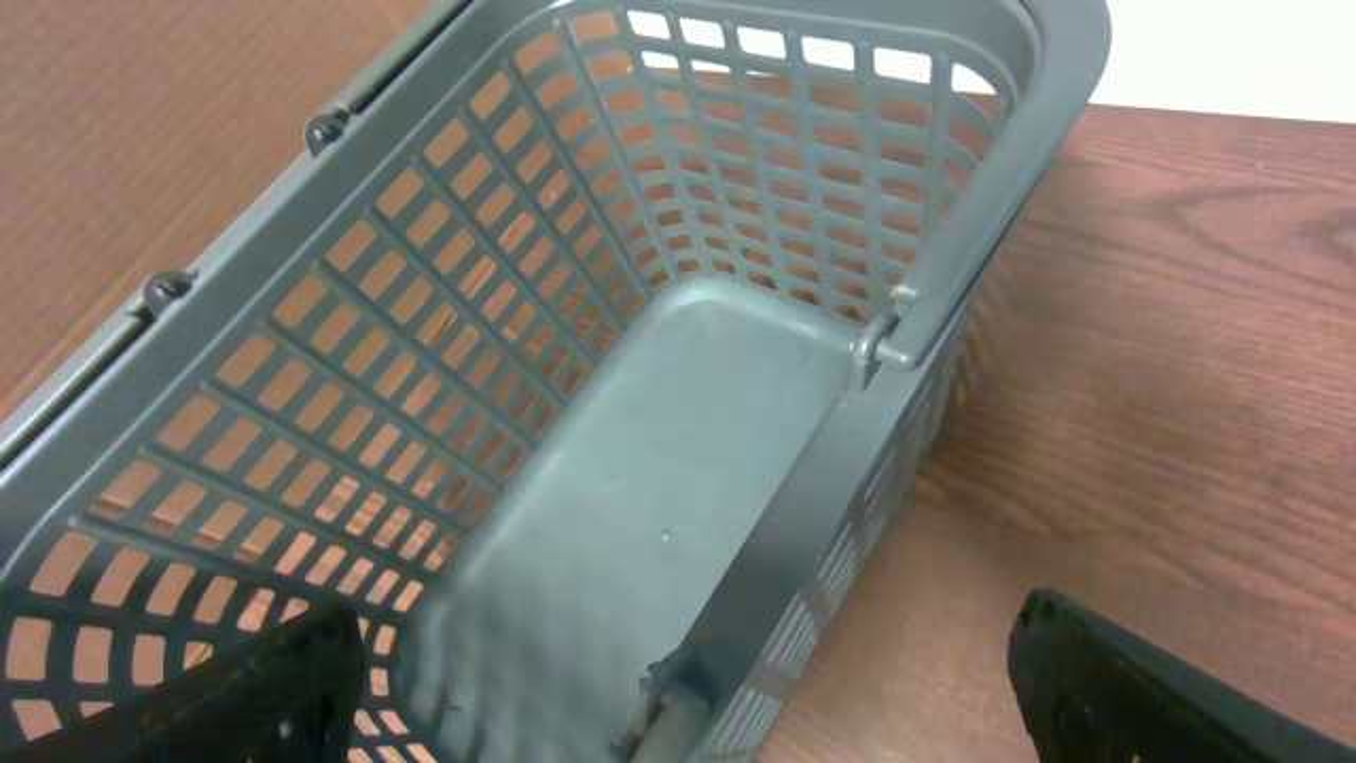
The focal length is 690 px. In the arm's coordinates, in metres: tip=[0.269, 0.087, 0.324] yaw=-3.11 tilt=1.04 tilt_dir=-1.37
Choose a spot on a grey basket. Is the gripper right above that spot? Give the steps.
Grey basket: at (520, 401)
Where the gripper would land: (759, 689)
Offset right in the image ≈ -0.189 m
Offset up in the image ≈ 0.211 m
Image right, in the arm's axes = (cos(yaw), sin(yaw)) = (cos(-3.11), sin(-3.11)) = (-1.000, -0.032)
Image up, in the arm's axes = (-sin(yaw), cos(yaw)) = (0.032, -1.000)
Move = offset right × image right + offset up × image up = -0.189 × (-1.000, -0.032) + 0.211 × (0.032, -1.000) = (0.196, -0.205) m
New position = tip + move = (0.269, 0.087) + (0.196, -0.205) = (0.465, -0.118) m
Length of the move = √(0.196² + (-0.205)²) = 0.284 m
Lined up (within 0.02 m)? 0.284 ≥ 0.02, so no
